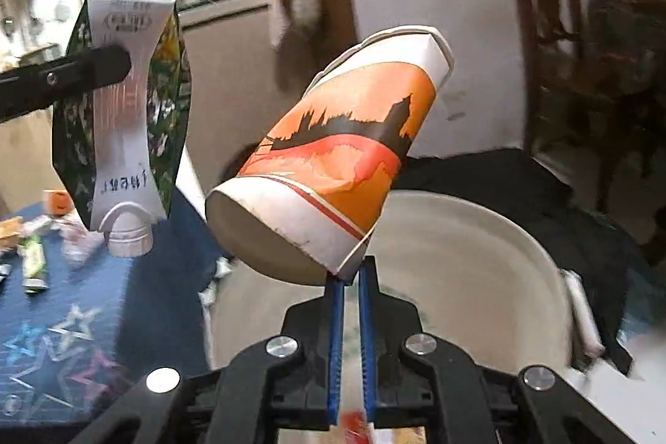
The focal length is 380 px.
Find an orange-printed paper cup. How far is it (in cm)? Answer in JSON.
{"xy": [299, 211], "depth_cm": 9.7}
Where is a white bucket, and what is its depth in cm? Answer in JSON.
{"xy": [484, 287], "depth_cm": 31.1}
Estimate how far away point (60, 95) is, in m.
0.120
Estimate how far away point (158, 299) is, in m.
0.427
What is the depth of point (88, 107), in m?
0.140
